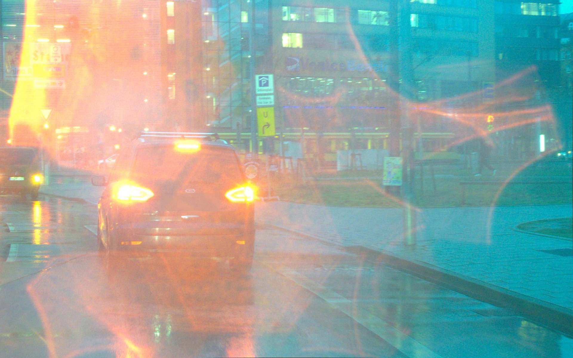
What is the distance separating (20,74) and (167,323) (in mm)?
42531

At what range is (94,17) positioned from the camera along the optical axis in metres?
52.6

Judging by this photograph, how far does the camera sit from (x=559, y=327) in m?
9.73

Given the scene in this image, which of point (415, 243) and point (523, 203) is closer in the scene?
point (415, 243)

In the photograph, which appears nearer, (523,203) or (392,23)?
(523,203)

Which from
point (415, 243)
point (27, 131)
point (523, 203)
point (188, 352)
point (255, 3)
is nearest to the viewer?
point (188, 352)

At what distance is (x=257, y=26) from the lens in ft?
100

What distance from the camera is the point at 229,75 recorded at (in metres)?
30.7

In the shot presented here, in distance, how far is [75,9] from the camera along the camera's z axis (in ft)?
172

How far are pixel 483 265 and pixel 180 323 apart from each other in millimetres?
4045

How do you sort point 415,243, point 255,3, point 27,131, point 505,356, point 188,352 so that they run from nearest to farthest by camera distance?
1. point 505,356
2. point 188,352
3. point 415,243
4. point 255,3
5. point 27,131

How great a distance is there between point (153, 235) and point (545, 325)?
15.0 ft

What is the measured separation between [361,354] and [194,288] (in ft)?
13.5

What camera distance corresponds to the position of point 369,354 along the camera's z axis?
318 inches

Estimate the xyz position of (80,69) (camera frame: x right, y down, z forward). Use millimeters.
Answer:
(-10506, -5408, 52688)

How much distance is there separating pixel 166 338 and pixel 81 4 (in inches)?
1686

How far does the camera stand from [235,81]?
30.7 meters

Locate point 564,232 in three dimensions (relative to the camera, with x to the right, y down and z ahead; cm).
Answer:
(464, 94, 1696)

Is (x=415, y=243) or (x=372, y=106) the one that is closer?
(x=415, y=243)

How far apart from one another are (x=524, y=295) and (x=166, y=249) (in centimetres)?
405

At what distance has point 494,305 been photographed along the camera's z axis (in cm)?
1095

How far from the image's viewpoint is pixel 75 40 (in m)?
52.5

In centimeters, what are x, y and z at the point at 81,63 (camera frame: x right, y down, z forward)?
(-1044, -575, 5266)
